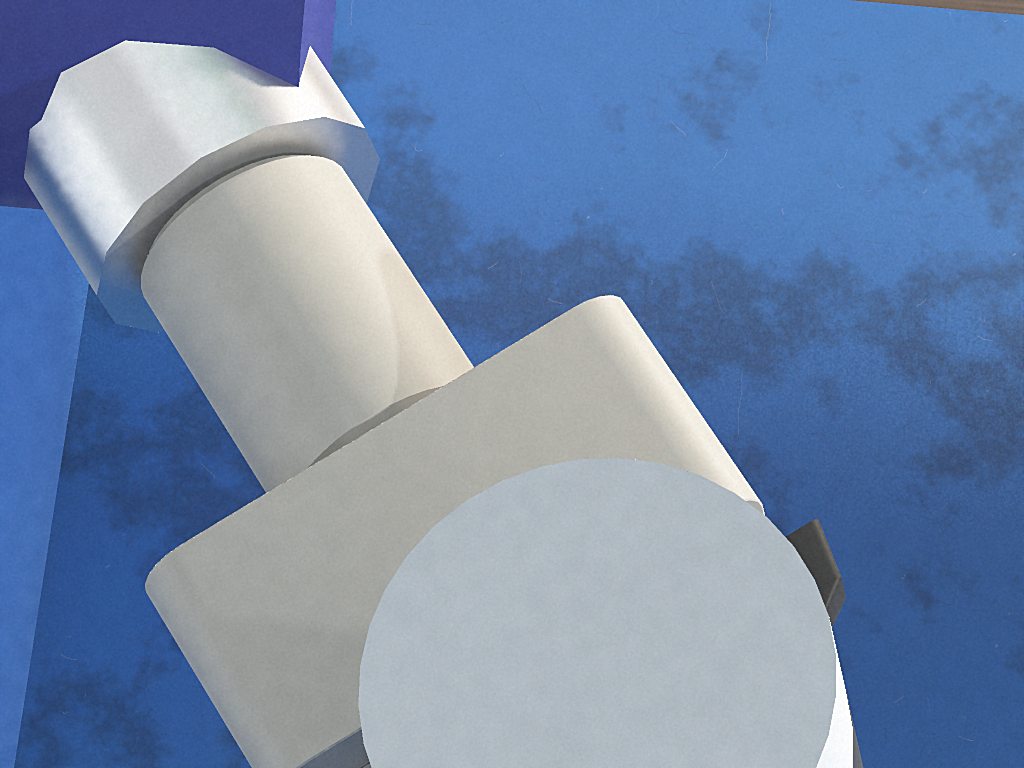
Operator: What's the distance to the spot at pixel [331, 471] from the camera position?
Options: 95.4 cm | 43.8 cm
Robot: 95.4 cm
Operator: Judging by depth only, is the spot at pixel [275, 340] nearer to the viewer than the spot at pixel [834, 215]?
Options: No | Yes
Robot: Yes
Operator: Which lies at a shorter distance from the camera: the spot at pixel [378, 537] or the spot at pixel [77, 275]?
Options: the spot at pixel [77, 275] | the spot at pixel [378, 537]
Robot: the spot at pixel [378, 537]
Operator: The spot at pixel [978, 215] further away than the spot at pixel [270, 245]?
Options: No | Yes
Robot: Yes
